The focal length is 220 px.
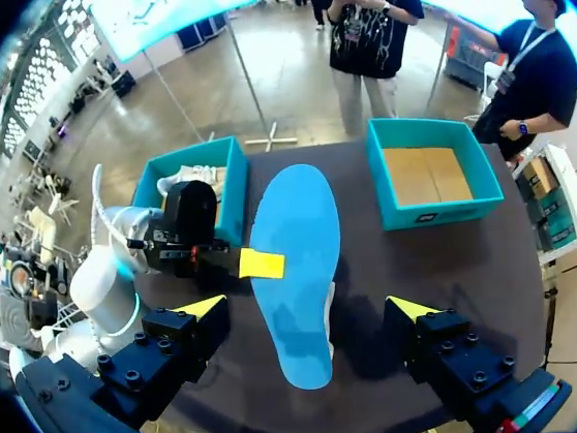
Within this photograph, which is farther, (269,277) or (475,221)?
(475,221)

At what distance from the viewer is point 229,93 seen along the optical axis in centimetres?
233.0

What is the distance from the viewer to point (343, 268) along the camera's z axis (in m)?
0.546

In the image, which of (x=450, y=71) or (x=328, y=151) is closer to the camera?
(x=328, y=151)

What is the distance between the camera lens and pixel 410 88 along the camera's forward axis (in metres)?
1.934

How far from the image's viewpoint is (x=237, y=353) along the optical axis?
497 millimetres

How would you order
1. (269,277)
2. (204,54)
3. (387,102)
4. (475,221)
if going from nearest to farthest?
1. (269,277)
2. (475,221)
3. (387,102)
4. (204,54)

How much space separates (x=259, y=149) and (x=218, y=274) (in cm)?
142.2

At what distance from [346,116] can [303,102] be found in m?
0.914

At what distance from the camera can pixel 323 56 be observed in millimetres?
2417

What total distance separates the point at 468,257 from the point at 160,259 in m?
0.721

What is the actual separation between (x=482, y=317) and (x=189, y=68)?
4810 millimetres

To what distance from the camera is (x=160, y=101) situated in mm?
2763

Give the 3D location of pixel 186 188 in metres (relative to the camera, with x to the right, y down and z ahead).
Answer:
(-0.112, -0.031, 0.220)

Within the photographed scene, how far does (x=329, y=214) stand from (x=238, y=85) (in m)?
2.848

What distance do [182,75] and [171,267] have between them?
14.016 feet

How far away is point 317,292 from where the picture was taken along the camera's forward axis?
7.51 inches

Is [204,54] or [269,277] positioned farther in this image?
[204,54]

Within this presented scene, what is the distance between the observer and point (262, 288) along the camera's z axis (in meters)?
0.203

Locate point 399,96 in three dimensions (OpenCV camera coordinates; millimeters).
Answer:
(1176, -1323, 1884)

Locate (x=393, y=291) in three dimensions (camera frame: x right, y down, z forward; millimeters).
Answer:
(269, 196, 493)

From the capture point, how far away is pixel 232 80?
2490 millimetres

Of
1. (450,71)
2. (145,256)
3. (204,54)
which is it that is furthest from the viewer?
(204,54)
